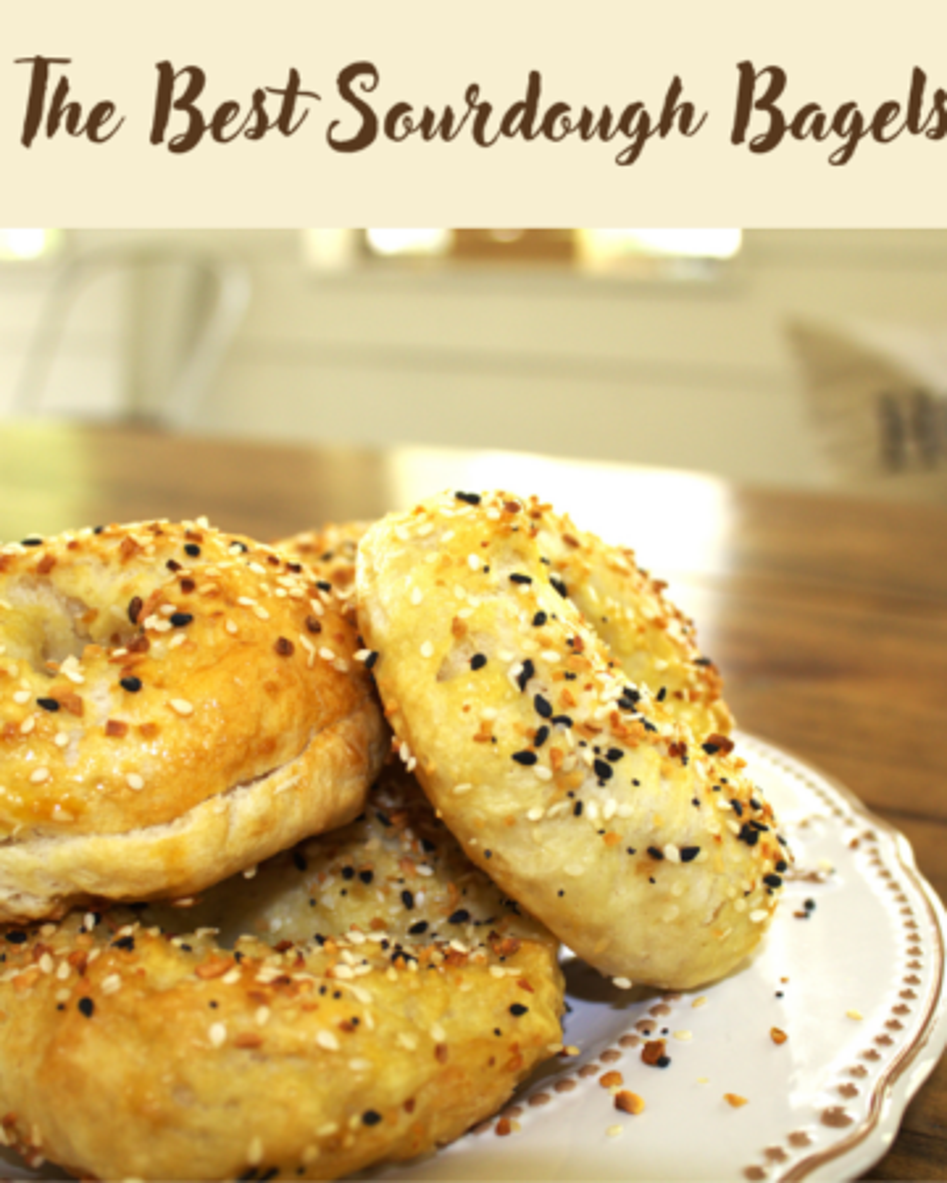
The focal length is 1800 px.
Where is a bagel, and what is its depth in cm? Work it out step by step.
Pixel: (558, 747)
Edge pixels: (385, 521), (732, 968)
Size in the image = sqrt((732 - 385)^2 + (968 - 521)^2) = 566 px
True size ≈ 10.0 cm
Distance from the camera = focal length * true size / size in the image = 1800 * 10.0 / 566 = 31.8 cm
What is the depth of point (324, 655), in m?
0.329
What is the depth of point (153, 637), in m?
0.316
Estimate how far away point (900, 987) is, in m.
0.319
